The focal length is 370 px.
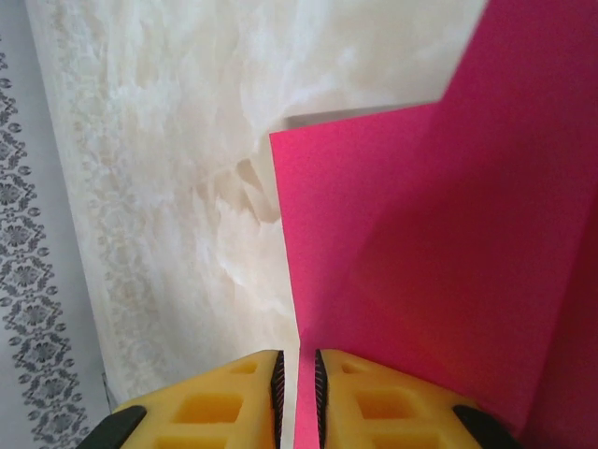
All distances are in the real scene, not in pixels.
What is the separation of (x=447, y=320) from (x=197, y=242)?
4.63 inches

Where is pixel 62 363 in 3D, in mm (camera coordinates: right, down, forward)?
(-363, 206, 556)

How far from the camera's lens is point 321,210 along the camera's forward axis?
86 mm

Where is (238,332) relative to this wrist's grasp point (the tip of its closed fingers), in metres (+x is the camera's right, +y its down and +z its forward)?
(-0.024, 0.005, 0.051)

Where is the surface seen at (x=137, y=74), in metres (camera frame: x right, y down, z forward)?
(-0.080, -0.076, 0.180)

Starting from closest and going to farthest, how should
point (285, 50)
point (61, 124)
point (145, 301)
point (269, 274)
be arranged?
1. point (285, 50)
2. point (269, 274)
3. point (145, 301)
4. point (61, 124)

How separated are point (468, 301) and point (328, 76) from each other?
0.054m

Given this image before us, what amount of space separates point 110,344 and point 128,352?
115 millimetres

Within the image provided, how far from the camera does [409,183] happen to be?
0.217ft

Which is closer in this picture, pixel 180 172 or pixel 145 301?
pixel 180 172

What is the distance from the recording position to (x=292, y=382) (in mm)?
118

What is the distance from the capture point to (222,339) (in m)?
0.158

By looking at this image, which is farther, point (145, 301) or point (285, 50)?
point (145, 301)

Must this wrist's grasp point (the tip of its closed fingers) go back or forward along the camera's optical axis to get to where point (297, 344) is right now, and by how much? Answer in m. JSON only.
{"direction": "forward", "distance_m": 0.019}

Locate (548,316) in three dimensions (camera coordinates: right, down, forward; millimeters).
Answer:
(37, 13, 54)

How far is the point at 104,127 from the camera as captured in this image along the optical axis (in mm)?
259

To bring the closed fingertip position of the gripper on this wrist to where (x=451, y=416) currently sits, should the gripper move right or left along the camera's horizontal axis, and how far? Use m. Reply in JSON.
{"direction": "right", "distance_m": 0.025}

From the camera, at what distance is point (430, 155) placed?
0.204 feet

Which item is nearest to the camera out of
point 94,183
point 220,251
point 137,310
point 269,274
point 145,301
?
point 269,274

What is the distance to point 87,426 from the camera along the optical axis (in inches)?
23.04

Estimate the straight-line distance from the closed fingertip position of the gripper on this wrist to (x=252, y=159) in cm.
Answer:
6.1

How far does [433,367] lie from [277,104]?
7.3cm

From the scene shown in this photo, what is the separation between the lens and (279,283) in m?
0.113

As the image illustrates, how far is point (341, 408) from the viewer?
0.063m

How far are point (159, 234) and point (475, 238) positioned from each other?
17.6cm

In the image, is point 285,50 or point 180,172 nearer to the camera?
point 285,50

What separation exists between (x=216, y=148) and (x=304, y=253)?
5.7 centimetres
